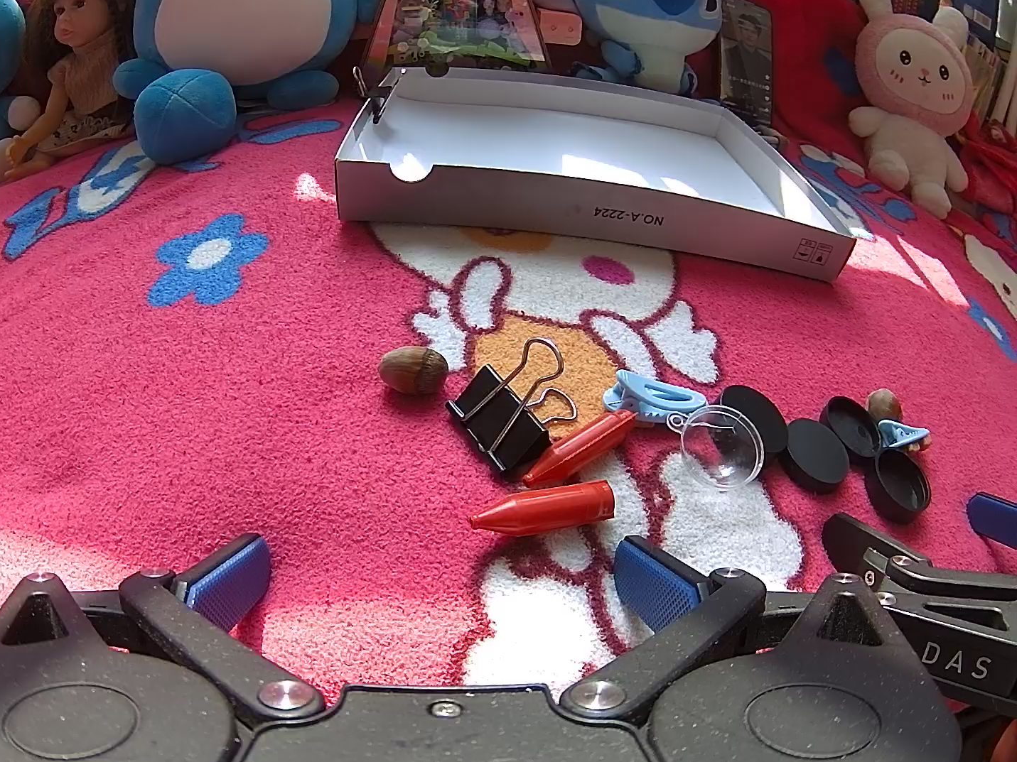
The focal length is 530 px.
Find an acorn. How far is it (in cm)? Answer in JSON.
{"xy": [412, 371], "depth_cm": 17.8}
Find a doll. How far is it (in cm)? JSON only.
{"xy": [73, 63], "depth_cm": 32.7}
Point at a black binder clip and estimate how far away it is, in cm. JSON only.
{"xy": [499, 414], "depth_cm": 17.0}
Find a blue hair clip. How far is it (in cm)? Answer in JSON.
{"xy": [655, 397], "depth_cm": 17.7}
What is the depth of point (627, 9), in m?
0.34
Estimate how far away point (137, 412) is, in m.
0.18
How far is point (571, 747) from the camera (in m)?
0.05
